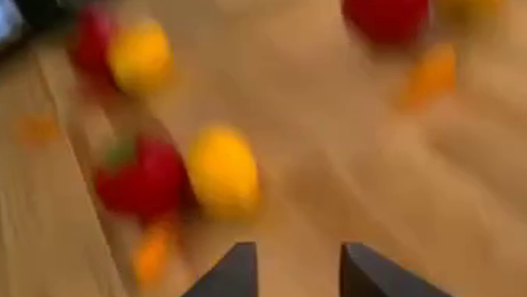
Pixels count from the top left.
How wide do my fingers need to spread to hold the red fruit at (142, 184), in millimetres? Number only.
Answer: 60
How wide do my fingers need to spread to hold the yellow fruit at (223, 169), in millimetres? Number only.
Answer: 45
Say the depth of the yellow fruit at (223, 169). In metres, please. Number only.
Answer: 0.331
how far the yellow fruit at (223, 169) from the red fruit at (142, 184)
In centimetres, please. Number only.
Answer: 5.7
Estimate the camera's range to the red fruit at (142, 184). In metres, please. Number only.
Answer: 0.343
